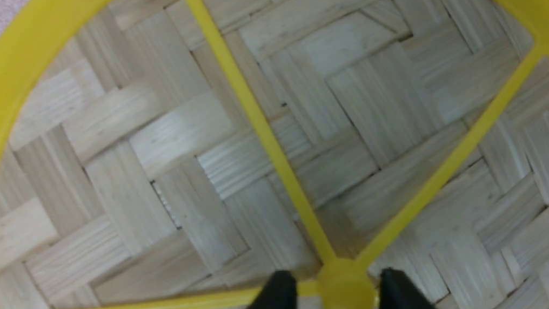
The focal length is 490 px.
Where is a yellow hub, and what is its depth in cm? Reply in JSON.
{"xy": [345, 286], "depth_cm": 12.5}
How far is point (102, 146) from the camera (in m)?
0.134
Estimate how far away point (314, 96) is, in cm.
13.9
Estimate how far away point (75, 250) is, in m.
0.136
